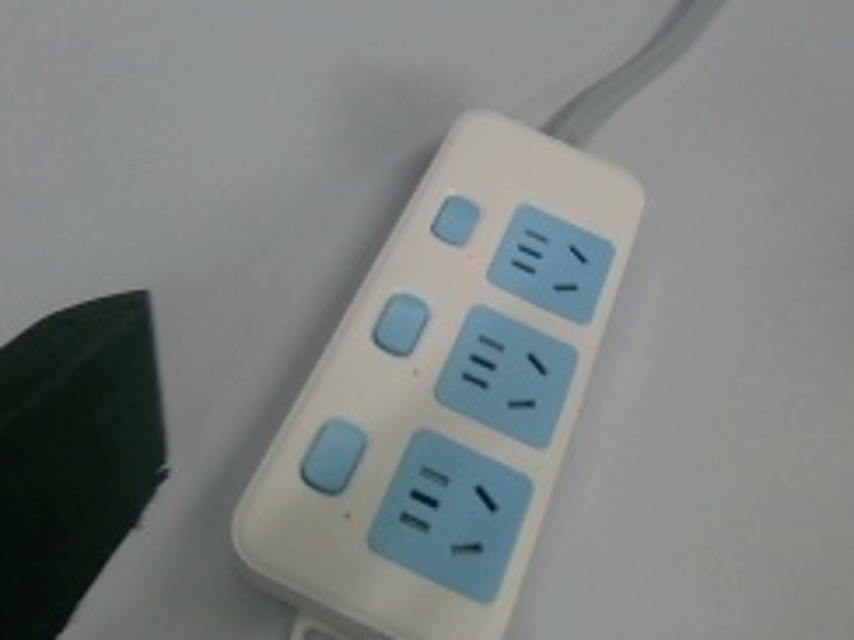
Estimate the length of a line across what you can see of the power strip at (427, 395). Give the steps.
True size: about 6.9 cm
Edge pixels: (330, 347), (559, 461)
Size in pixels = sqrt((559 - 330)^2 + (461 - 347)^2) = 256 px
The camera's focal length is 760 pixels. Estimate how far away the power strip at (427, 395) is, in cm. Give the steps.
Depth = focal length * true size / size in pixels = 760 * 6.9 / 256 = 20.5 cm
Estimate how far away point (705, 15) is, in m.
0.365
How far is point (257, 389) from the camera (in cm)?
22.8
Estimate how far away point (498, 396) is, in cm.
21.0
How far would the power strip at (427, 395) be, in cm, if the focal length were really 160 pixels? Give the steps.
Depth = focal length * true size / size in pixels = 160 * 6.9 / 256 = 4.3 cm
